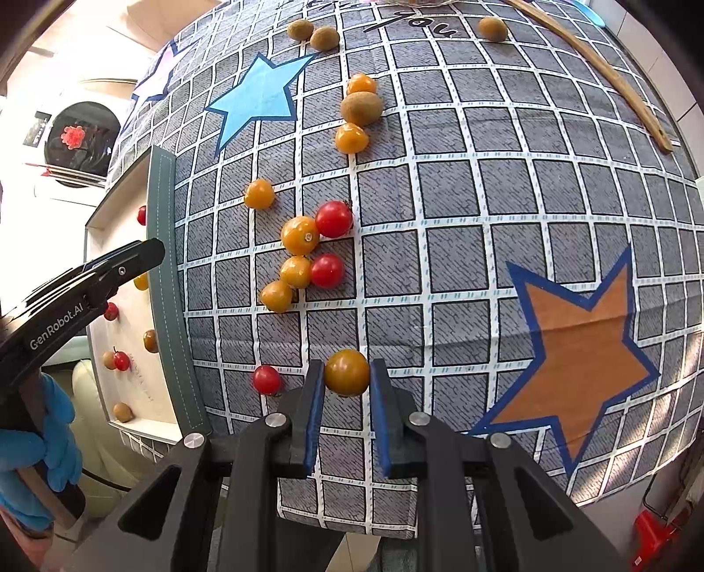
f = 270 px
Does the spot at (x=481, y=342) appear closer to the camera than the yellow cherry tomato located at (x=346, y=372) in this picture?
no
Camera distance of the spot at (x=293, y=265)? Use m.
0.158
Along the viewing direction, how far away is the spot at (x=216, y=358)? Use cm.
20.0
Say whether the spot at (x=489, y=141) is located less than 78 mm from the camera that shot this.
no
